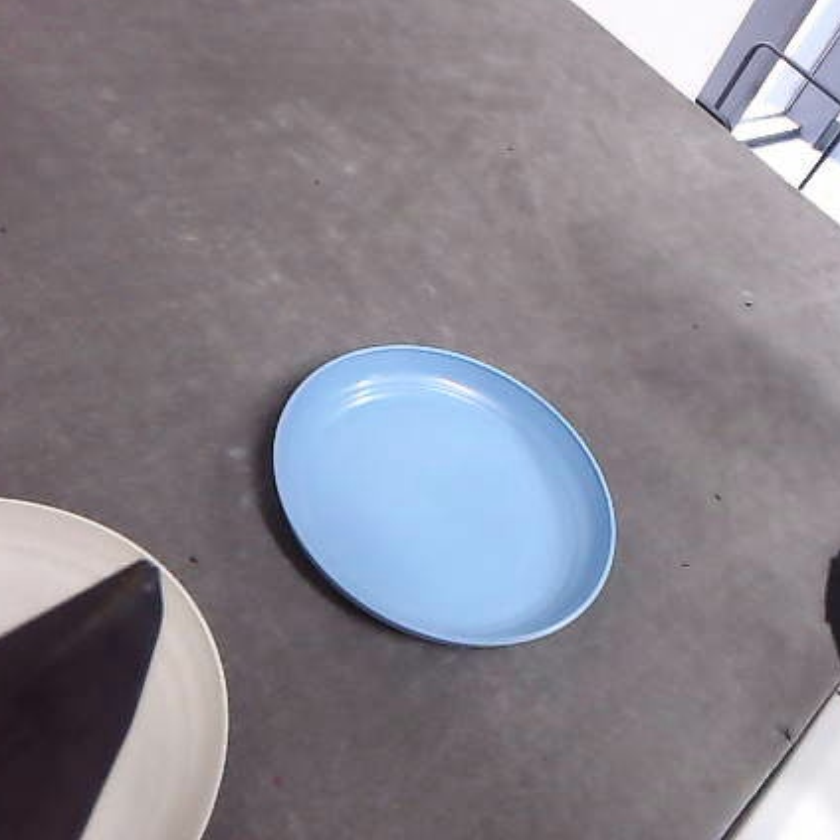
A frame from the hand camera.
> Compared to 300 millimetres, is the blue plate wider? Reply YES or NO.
NO
